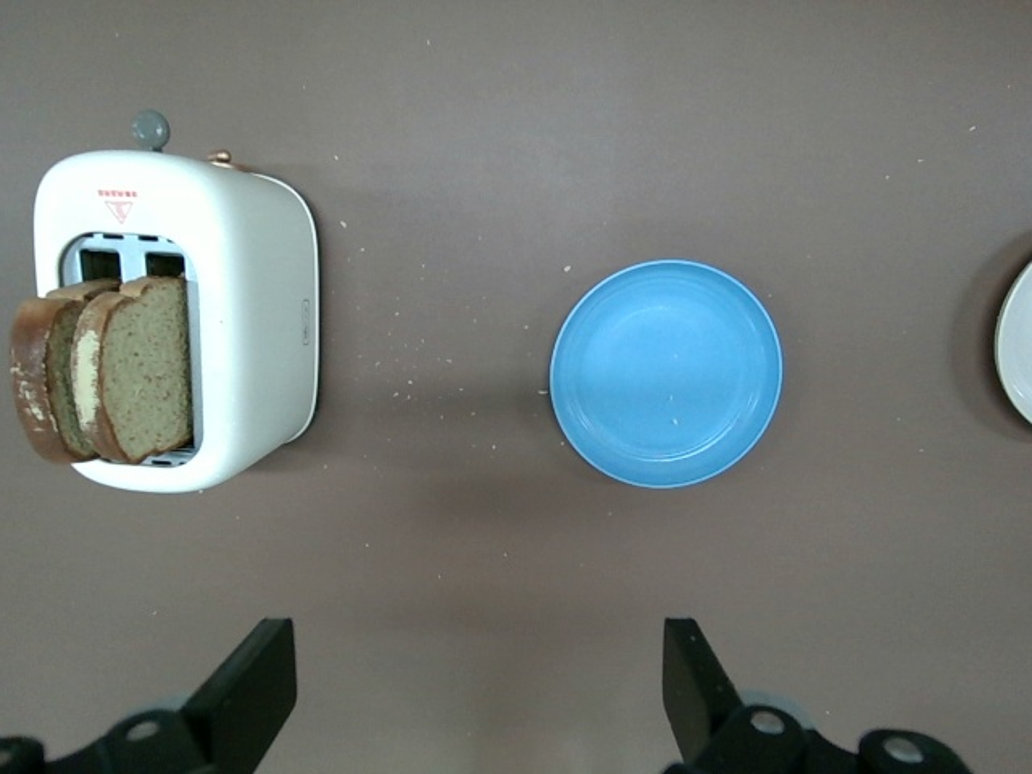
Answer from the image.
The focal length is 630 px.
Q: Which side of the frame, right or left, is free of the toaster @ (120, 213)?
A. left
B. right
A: B
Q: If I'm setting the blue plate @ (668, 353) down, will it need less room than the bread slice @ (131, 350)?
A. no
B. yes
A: A
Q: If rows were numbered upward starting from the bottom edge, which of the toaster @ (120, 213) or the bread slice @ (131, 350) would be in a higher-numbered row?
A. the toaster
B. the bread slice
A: A
